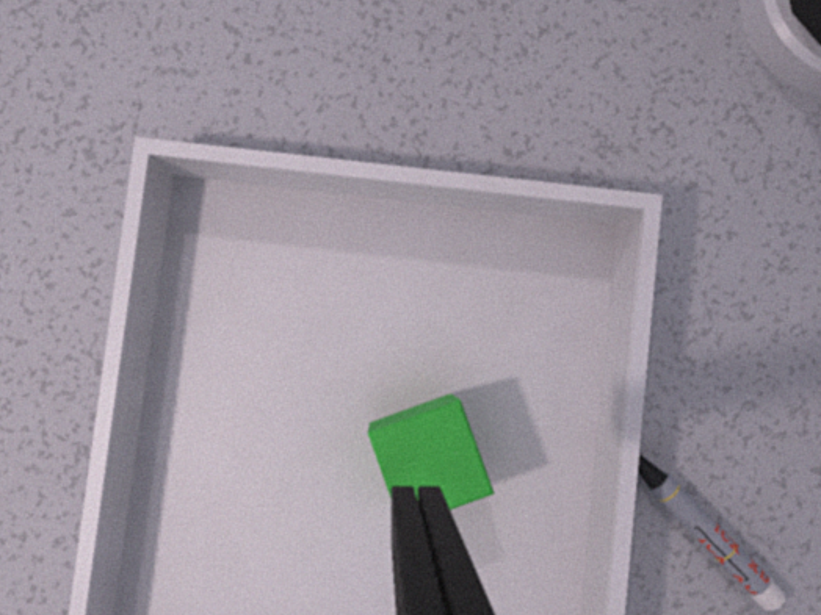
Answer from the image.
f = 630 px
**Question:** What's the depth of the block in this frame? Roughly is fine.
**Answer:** The block sits about 24 centimeters away.

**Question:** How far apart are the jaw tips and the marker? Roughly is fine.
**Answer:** approx 18 centimeters

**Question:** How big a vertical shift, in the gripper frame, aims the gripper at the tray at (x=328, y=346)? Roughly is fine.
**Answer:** 4 centimeters up.

